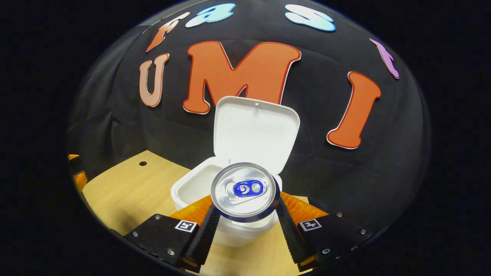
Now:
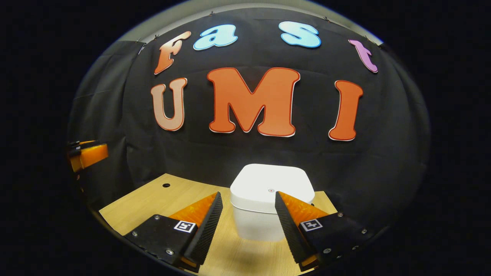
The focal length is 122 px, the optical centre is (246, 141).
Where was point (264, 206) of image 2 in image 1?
hidden
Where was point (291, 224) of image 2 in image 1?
on the gripper
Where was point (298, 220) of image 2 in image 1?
on the gripper
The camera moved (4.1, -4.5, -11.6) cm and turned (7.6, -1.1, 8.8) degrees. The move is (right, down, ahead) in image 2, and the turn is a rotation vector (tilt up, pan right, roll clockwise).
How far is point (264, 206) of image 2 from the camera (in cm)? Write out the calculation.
Match in image 1: hidden, so can't triangulate
Estimated depth ≈ 21.1 cm
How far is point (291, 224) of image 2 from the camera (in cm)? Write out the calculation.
Match in image 1: it moves with the camera, so can't triangulate
Estimated depth ≈ 7.3 cm
